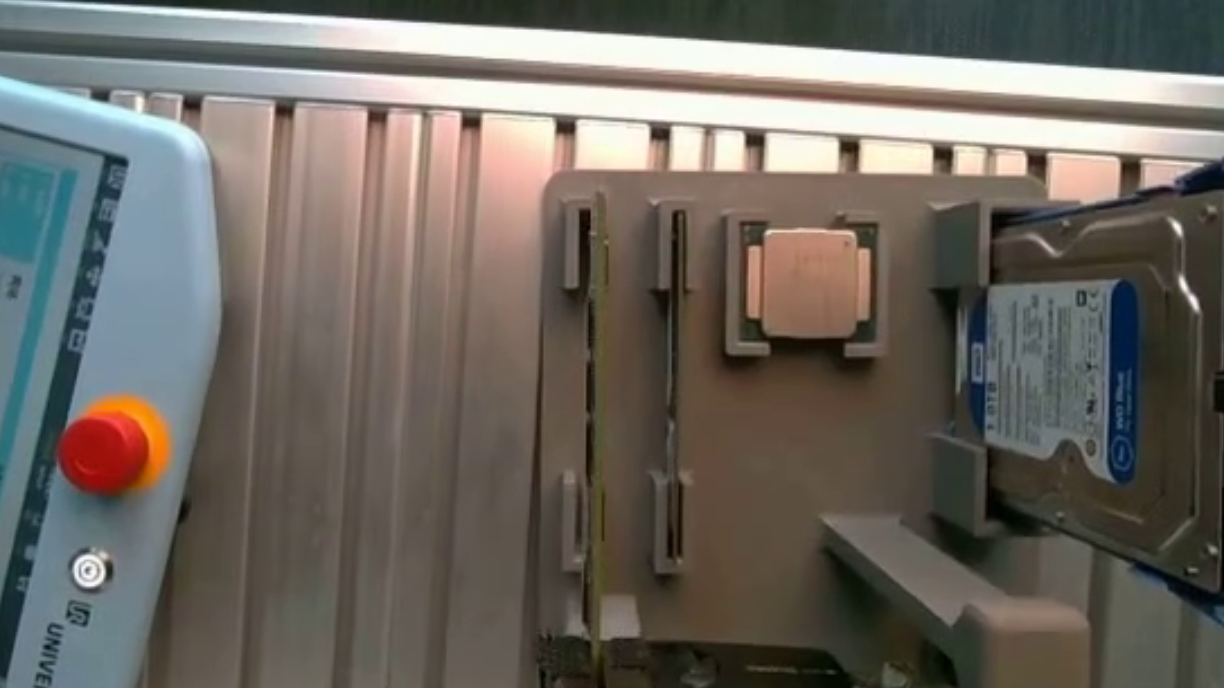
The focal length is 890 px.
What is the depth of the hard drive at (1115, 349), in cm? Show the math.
Real size ≈ 10.1 cm
Edges: (1115, 204), (1115, 551)
Size in the image = 551 - 204 = 347 px
Distance from the camera = focal length · real size / size in the image = 890 · 10.1 / 347 = 25.9 cm
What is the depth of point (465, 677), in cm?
37.4
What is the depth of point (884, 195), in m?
0.37
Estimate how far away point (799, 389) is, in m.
0.36
